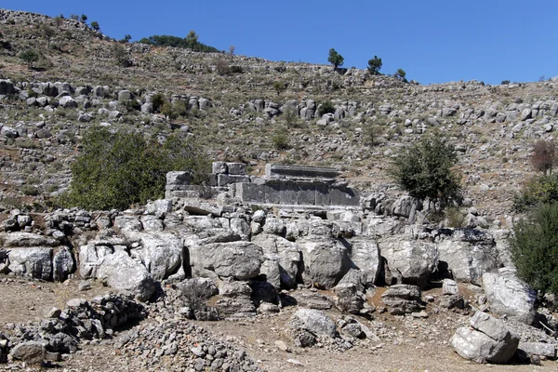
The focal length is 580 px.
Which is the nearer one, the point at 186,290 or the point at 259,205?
the point at 186,290

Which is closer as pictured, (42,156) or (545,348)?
(545,348)

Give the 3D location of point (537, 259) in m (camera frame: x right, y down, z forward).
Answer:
(5.82, 1.65, 13.12)

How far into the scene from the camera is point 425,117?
136 feet

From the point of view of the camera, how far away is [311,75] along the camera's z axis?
192 feet

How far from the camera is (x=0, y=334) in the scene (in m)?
7.77

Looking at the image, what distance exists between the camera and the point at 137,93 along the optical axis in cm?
4519

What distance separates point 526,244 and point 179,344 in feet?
28.3

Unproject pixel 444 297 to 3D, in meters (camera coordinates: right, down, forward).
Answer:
(3.73, 2.51, 13.15)

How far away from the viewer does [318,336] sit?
1022cm

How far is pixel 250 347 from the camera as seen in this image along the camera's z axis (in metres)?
9.27

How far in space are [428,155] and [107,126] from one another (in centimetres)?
2186

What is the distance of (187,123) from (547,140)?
75.7ft

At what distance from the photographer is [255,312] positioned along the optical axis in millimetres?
10820

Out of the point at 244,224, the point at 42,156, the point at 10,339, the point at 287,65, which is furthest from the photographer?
the point at 287,65

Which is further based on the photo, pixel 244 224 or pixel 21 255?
pixel 244 224

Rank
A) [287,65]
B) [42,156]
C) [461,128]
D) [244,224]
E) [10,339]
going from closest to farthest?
[10,339] → [244,224] → [42,156] → [461,128] → [287,65]

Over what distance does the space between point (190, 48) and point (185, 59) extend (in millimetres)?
11820

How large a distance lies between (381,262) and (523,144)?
2308 cm

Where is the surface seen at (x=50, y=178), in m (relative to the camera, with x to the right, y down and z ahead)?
(-11.03, -0.38, 28.11)

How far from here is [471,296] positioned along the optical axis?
545 inches

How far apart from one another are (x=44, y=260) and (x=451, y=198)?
11.9 meters

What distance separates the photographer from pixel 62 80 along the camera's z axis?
145 feet
